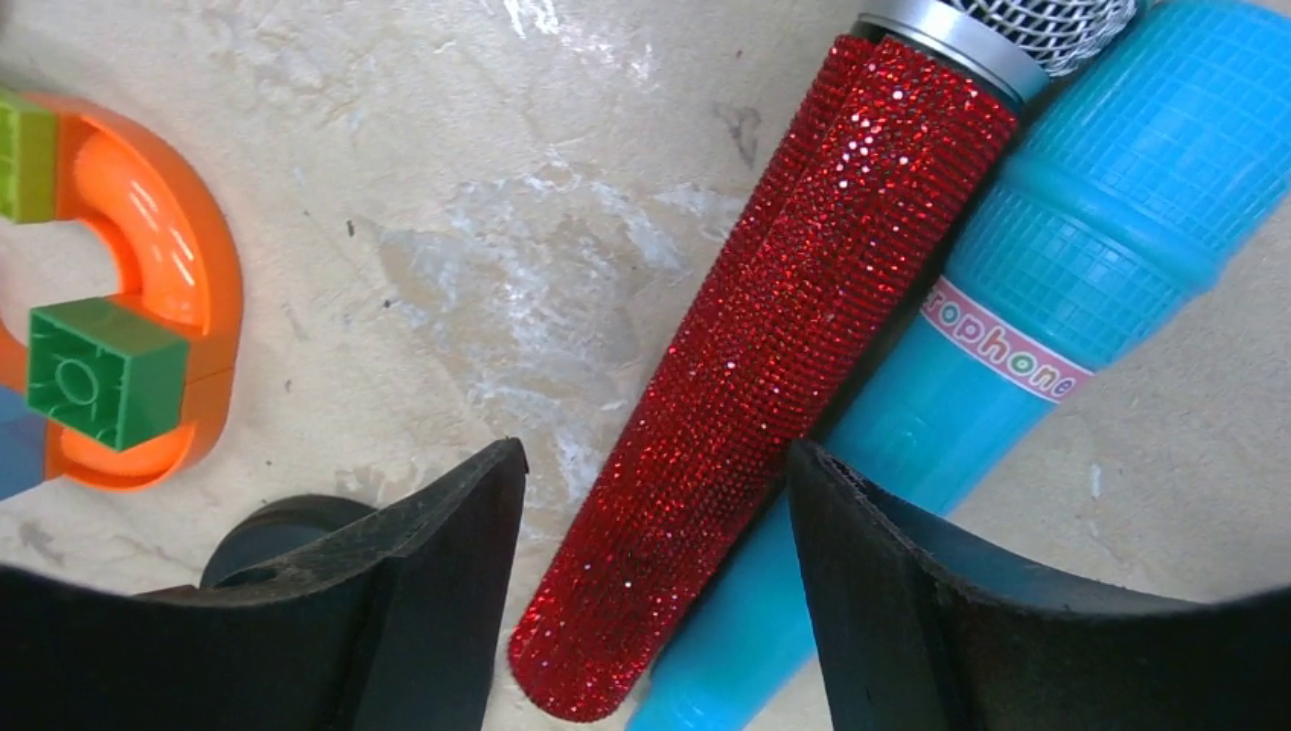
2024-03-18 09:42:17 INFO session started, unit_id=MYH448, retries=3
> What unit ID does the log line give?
MYH448
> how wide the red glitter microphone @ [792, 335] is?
roughly 1.4 inches
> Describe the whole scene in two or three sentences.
Two microphones, one covered in red sparkles and one made of light-blue plastic, lie side by side on a mottled beige surface between dark gripper fingers. On the left is a curved orange plastic piece with toy blocks on and around it, and a round black object is partly hidden behind a gripper finger.
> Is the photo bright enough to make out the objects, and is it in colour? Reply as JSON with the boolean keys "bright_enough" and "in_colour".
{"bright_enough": true, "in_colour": true}
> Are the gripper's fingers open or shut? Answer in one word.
Open
